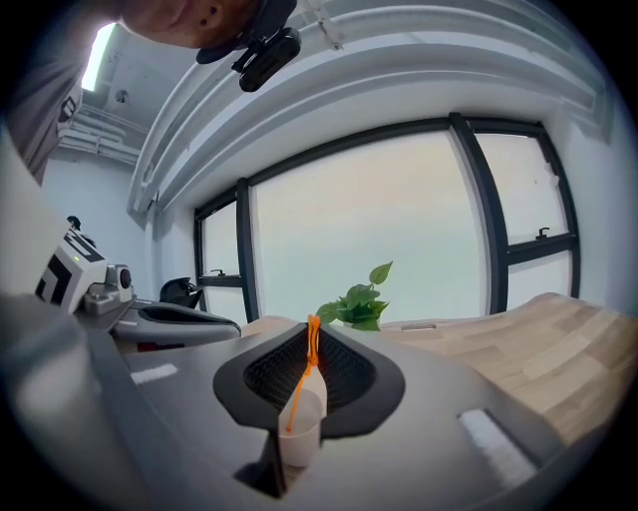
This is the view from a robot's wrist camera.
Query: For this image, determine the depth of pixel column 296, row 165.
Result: ~102.0 cm
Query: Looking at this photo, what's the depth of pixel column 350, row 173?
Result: ~88.5 cm
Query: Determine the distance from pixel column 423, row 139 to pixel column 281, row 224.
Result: ~111.9 cm
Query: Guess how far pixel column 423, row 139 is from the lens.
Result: ~69.4 cm
